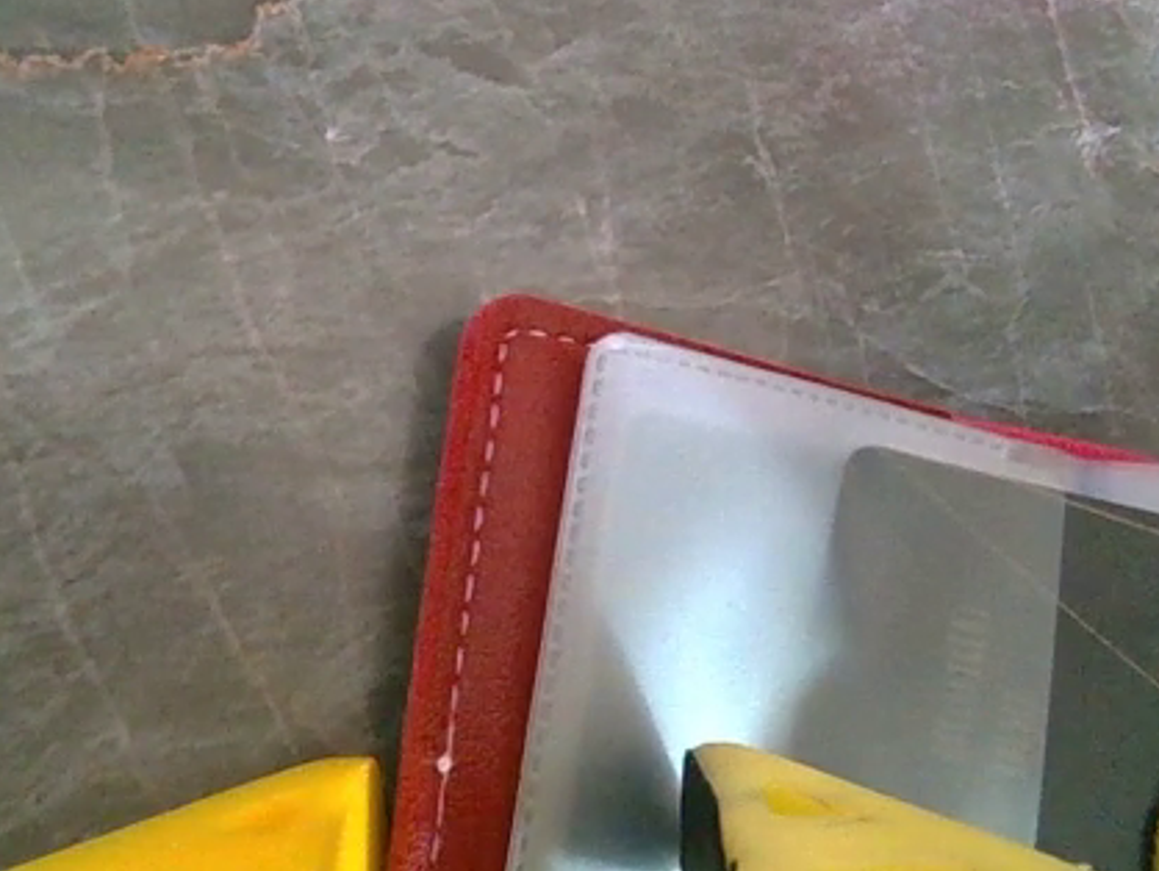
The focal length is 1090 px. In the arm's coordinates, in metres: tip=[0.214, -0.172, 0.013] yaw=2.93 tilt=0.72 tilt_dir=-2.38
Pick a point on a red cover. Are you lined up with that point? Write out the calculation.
Red cover: pixel (486, 570)
Going straight down, the gripper lands at: (546, 805)
Offset right in the image ~ -0.005 m
Offset up in the image ~ 0.019 m
Image right, in the arm's axes = (cos(yaw), sin(yaw)) = (cos(2.93), sin(2.93)) = (-0.978, 0.210)
Image up, in the arm's axes = (-sin(yaw), cos(yaw)) = (-0.210, -0.978)
Move = offset right * image right + offset up * image up = -0.005 * (-0.978, 0.210) + 0.019 * (-0.210, -0.978) = (0.001, -0.020) m
New position = tip + move = (0.214, -0.172) + (0.001, -0.020) = (0.215, -0.192) m
Distance to move = sqrt(0.001**2 + (-0.020)**2) = 0.02002 m
Lined up (within 0.02 m)? 0.02002 >= 0.02, so no
